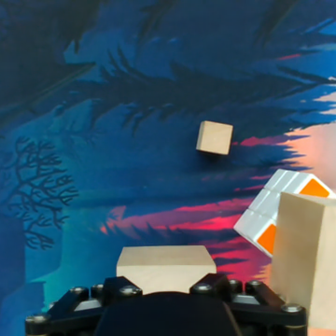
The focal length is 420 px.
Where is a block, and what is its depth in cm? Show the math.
Location: (165, 269)
Endpoints: (116, 270), (215, 267)
Apparent size = sqrt((215 - 116)**2 + (270 - 267)**2) = 99 px
Real size ~ 5.8 cm
Distance = focal length * real size / apparent size = 420 * 5.8 / 99 = 24.6 cm
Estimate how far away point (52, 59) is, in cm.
29.4
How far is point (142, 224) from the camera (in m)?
0.306
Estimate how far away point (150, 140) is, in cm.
30.3
